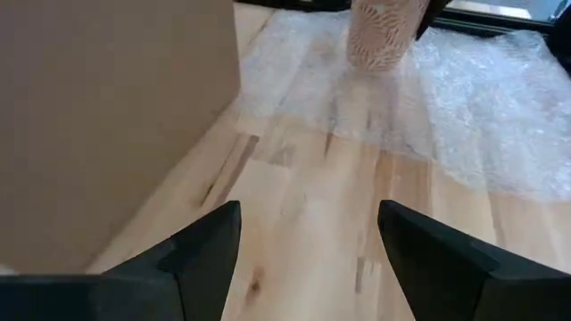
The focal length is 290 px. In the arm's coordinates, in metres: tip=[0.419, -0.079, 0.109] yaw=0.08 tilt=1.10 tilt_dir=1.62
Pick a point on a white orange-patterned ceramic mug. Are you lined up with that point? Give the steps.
White orange-patterned ceramic mug: pixel (383, 33)
Going straight down, the gripper lands at: (292, 308)
Offset right in the picture ≈ 0.099 m
Offset up in the picture ≈ 0.270 m
Picture right, in the arm's axes = (cos(yaw), sin(yaw)) = (cos(0.08), sin(0.08)) = (0.997, 0.080)
Picture up, in the arm's axes = (-sin(yaw), cos(yaw)) = (-0.080, 0.997)
Move = offset right · picture right + offset up · picture up = 0.099 · (0.997, 0.080) + 0.270 · (-0.080, 0.997) = (0.077, 0.277) m
Goal = tip + move = (0.419, -0.079) + (0.077, 0.277) = (0.496, 0.198) m
Length of the move = √(0.077² + 0.277²) = 0.288 m
Lined up (within 0.02 m)? 0.288 ≥ 0.02, so no
